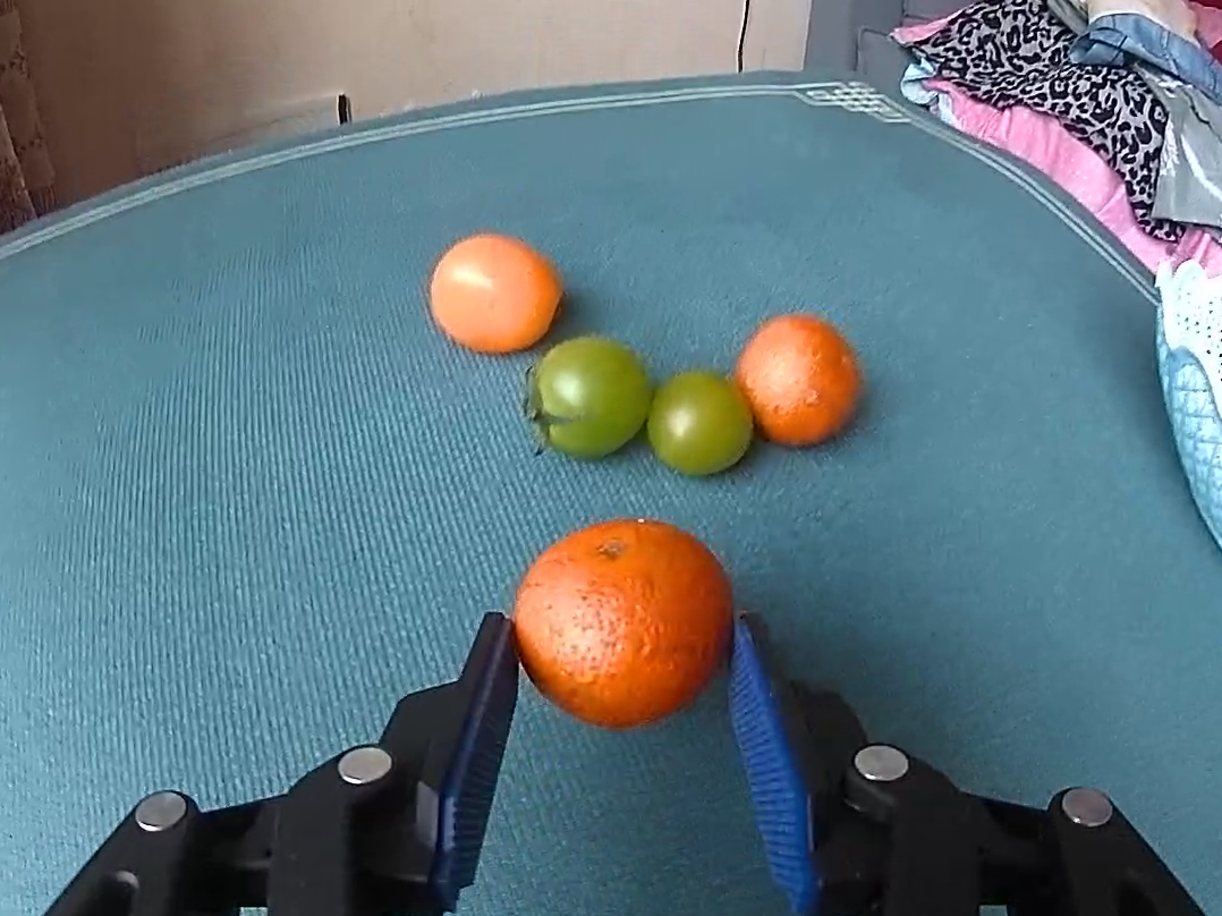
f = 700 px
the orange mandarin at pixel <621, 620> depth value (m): 0.109
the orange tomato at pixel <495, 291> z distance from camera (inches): 8.2
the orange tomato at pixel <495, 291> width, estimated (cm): 4.2
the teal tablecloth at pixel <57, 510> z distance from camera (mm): 166
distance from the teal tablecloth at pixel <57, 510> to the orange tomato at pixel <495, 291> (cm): 15.9
